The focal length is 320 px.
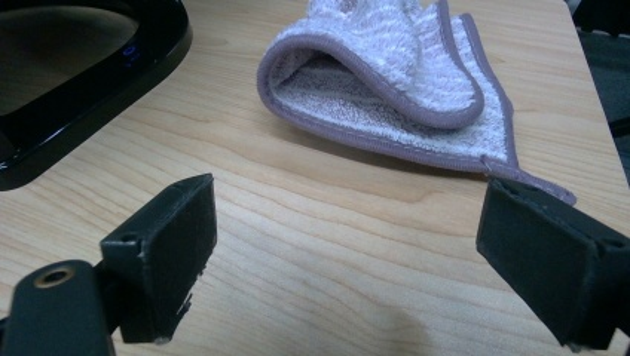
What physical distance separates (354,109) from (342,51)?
0.031 metres

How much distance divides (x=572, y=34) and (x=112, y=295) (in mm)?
390

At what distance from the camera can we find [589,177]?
17.4 centimetres

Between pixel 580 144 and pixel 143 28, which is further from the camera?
pixel 143 28

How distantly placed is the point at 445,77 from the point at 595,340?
0.145 metres

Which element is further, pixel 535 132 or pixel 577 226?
pixel 535 132

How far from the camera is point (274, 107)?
16.4 centimetres

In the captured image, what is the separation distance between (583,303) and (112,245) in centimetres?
9.2

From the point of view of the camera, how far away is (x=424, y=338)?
0.120m

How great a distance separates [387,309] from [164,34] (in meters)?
0.244

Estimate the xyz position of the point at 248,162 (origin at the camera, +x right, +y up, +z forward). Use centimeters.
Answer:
(-3.5, 0.9, 17.5)

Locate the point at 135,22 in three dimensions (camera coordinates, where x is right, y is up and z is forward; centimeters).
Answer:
(-16.1, 14.1, 29.0)

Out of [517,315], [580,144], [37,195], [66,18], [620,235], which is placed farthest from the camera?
[66,18]

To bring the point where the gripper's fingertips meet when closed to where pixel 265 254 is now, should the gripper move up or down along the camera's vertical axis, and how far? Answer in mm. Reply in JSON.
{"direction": "down", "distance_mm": 25}

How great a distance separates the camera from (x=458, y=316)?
0.126 metres

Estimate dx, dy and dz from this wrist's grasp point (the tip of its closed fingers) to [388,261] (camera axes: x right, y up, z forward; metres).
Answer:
(0.024, -0.028, 0.028)

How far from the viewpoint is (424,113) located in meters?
0.151

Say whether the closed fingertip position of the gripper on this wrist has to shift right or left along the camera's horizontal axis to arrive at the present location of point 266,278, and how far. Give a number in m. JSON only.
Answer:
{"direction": "left", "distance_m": 0.029}

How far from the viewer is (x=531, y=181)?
15.9 centimetres

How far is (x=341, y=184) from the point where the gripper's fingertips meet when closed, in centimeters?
5.4

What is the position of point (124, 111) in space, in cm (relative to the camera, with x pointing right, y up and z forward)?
(-12.0, 4.2, 20.2)

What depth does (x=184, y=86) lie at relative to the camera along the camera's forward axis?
0.729 feet

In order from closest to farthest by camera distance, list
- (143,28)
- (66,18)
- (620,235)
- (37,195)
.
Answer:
1. (620,235)
2. (37,195)
3. (143,28)
4. (66,18)

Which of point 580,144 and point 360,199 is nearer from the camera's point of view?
point 360,199

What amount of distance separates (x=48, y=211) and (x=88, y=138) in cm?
4.9

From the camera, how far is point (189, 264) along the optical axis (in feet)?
0.262

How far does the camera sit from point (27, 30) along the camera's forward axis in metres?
0.275
